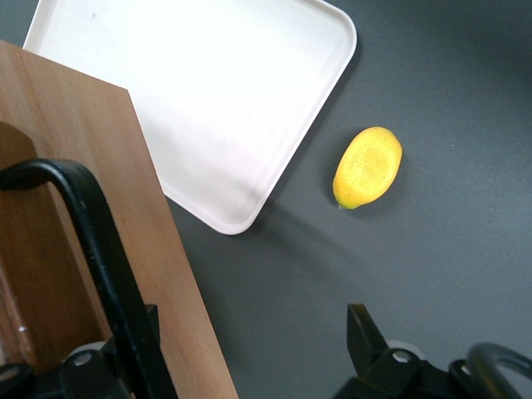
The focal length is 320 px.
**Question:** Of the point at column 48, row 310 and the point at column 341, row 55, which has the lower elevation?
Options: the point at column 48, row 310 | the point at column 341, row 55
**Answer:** the point at column 341, row 55

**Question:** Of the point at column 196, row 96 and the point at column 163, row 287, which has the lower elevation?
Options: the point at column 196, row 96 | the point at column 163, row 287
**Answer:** the point at column 196, row 96

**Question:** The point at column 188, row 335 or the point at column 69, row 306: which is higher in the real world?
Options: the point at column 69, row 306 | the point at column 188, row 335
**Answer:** the point at column 69, row 306

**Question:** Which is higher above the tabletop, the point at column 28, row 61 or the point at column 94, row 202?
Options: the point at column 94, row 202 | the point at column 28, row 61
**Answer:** the point at column 94, row 202

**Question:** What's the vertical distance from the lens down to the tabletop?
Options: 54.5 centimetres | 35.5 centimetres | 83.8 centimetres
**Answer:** 35.5 centimetres

